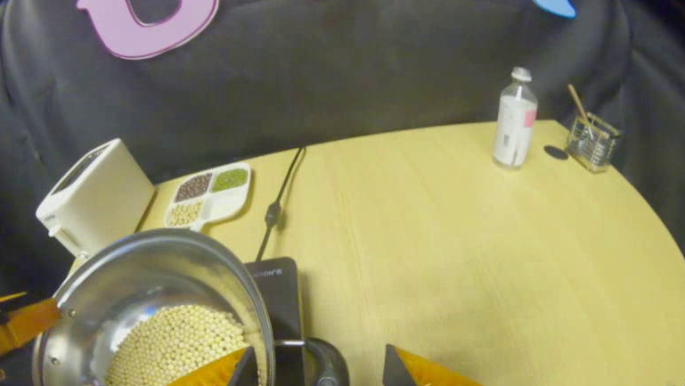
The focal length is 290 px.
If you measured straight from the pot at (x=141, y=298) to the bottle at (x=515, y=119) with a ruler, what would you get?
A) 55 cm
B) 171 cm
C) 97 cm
A
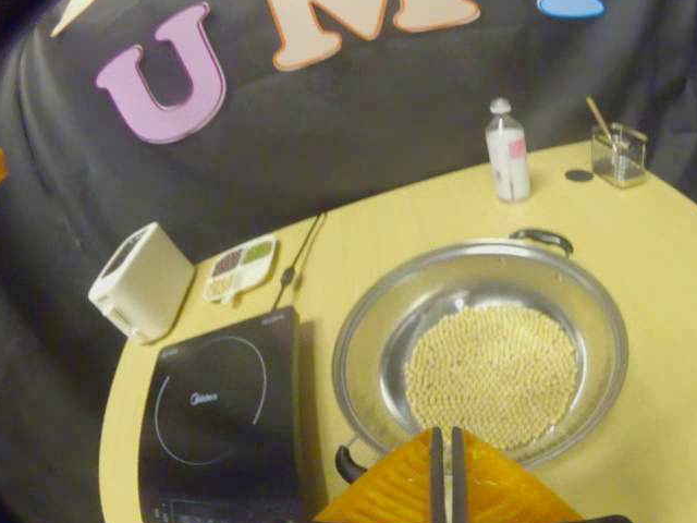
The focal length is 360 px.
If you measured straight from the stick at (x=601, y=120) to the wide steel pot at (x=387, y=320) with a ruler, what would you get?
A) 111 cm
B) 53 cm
B
